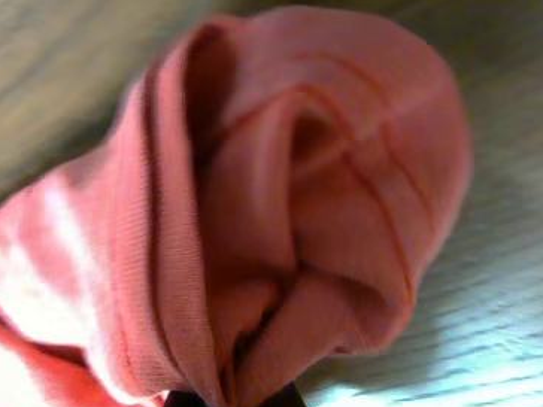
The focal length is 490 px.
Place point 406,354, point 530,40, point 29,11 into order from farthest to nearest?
point 29,11, point 406,354, point 530,40

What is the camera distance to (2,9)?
183 mm

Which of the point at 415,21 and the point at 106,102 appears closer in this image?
the point at 415,21

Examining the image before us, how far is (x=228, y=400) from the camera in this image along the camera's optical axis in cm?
7.2

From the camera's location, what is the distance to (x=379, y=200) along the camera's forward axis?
114 mm

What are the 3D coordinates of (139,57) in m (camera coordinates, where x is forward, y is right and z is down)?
(0.167, -0.047, -0.051)

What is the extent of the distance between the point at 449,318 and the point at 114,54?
143mm

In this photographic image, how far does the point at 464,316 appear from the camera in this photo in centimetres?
15.0

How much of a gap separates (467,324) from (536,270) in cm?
2.5

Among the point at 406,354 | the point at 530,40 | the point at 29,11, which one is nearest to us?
the point at 530,40

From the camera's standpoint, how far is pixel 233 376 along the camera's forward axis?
8.0 cm

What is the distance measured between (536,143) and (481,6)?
39 millimetres

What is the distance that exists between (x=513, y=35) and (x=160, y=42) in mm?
106

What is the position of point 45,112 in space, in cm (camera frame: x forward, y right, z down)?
(18.6, -9.0, -3.6)

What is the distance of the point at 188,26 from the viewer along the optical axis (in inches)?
6.26

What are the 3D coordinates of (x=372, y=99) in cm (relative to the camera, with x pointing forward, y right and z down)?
(11.0, 2.2, -2.3)

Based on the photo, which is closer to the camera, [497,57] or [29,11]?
[497,57]

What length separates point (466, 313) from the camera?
150 mm

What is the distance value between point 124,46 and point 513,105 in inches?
4.90

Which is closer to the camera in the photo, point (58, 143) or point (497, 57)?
point (497, 57)

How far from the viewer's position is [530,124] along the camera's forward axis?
0.134 meters

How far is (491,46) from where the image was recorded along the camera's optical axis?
0.133 metres

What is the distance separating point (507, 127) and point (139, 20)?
0.120 metres
